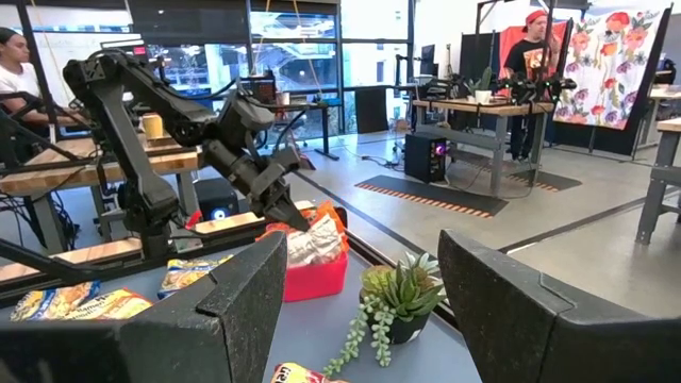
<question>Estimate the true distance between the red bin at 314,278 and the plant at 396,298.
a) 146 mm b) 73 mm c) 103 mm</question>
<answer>a)</answer>
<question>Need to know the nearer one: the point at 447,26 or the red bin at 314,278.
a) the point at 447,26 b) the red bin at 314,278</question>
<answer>b)</answer>
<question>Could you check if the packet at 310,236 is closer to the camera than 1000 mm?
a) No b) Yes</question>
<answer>b)</answer>
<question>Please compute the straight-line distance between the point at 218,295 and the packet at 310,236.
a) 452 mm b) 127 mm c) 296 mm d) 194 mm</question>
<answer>a)</answer>
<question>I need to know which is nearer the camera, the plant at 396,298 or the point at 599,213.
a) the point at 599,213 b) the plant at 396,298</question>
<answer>b)</answer>
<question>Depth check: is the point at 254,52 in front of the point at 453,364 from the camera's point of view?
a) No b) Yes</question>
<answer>a)</answer>
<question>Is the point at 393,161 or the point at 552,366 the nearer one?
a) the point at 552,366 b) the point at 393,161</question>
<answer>a)</answer>
